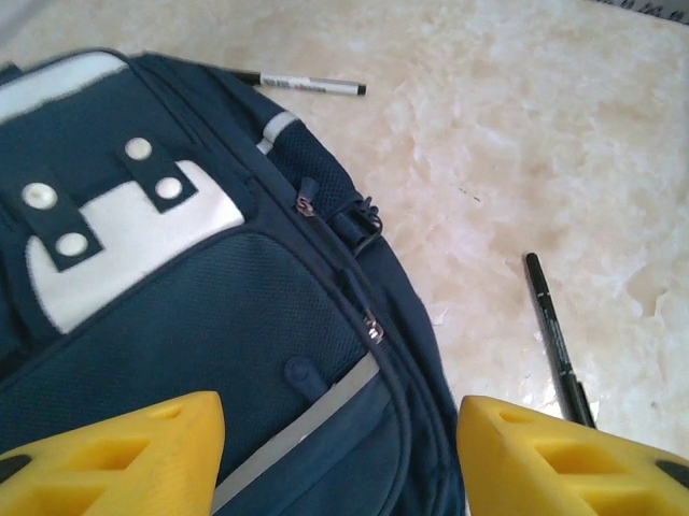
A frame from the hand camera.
Q1. State the distance between the gripper fingertips and the backpack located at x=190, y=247. Report lengths in centimetres. Just the number.
A1. 15.5

